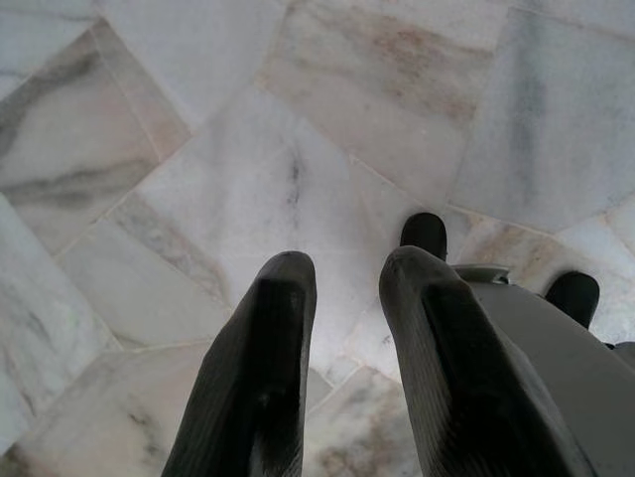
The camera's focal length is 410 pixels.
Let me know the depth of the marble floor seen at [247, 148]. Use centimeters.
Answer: 68 centimeters or so.
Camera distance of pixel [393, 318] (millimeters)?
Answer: It's roughly 91 millimeters from the lens.
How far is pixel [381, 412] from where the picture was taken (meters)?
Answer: The camera is 0.70 meters from pixel [381, 412].
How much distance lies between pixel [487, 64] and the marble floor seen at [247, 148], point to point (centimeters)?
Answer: Close to 41 centimeters.
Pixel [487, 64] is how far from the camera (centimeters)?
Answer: Maybe 64 centimeters.
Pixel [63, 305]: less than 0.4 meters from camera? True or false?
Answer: false
